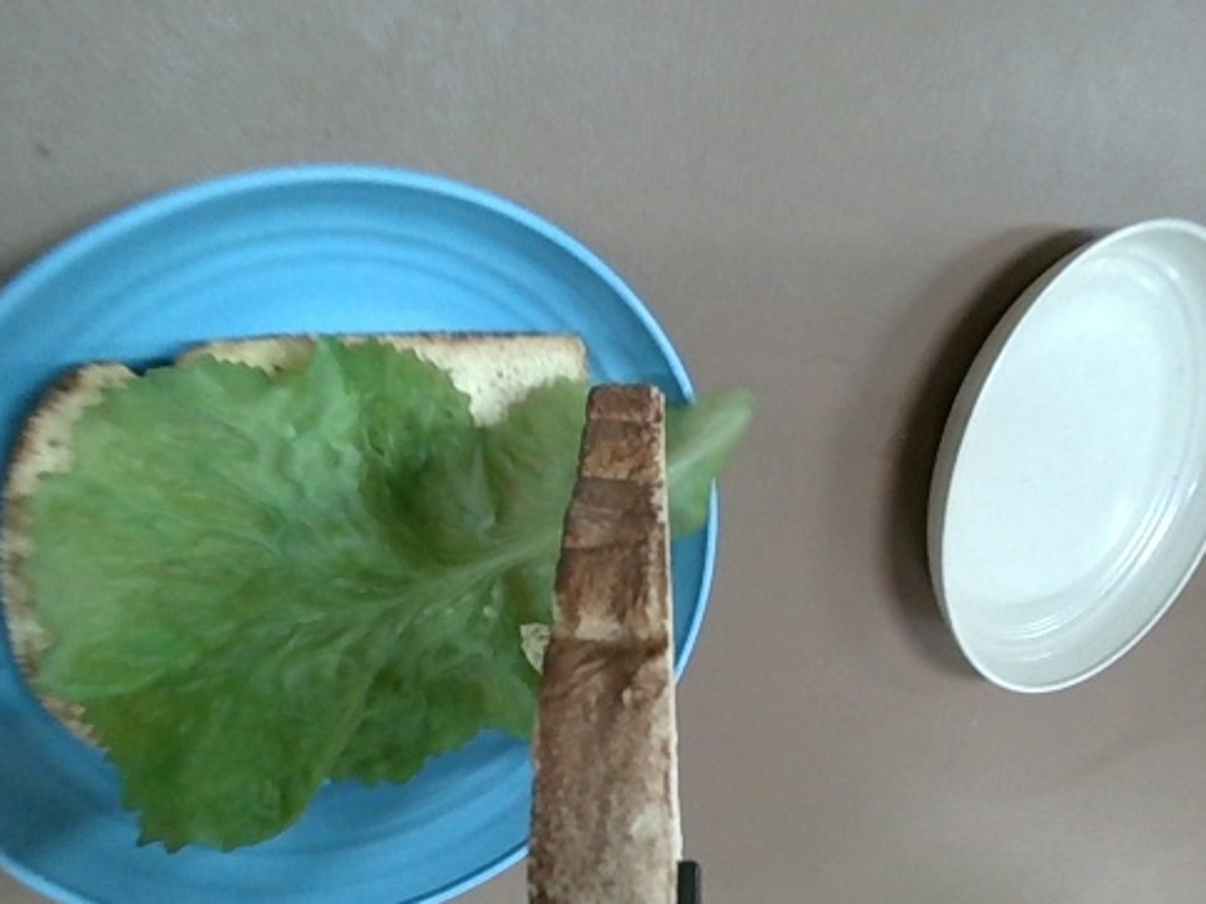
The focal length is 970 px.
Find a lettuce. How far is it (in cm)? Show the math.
Pixel: (287, 574)
Endpoints: (305, 367), (305, 805)
Apparent span = 805 - 367 = 438 px
Actual span ≈ 10.2 cm
Depth = focal length · actual span / apparent span = 970 · 10.2 / 438 = 22.6 cm
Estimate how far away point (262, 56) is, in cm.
21.2
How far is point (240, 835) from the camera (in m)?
0.221
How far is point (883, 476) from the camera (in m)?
0.362
